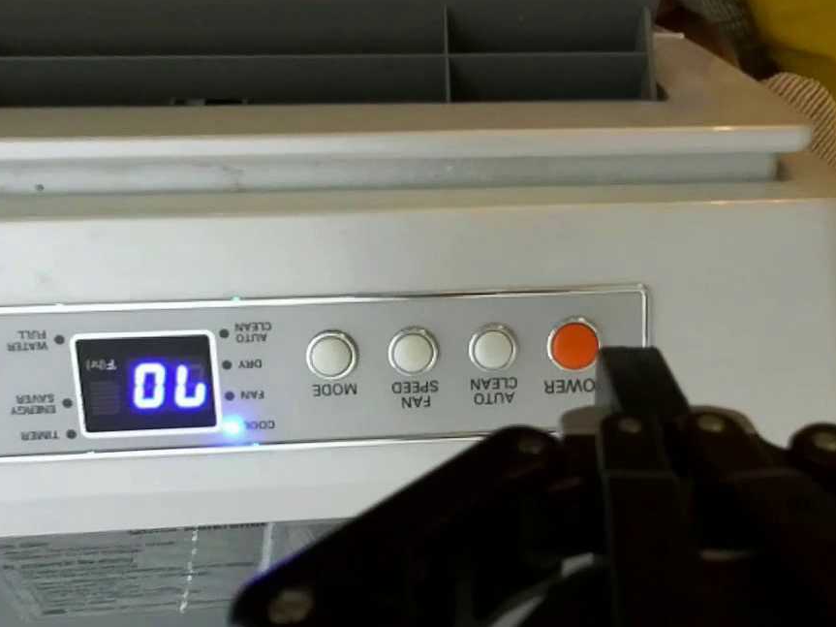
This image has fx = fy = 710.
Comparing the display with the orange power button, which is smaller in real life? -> the orange power button
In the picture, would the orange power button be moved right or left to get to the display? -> left
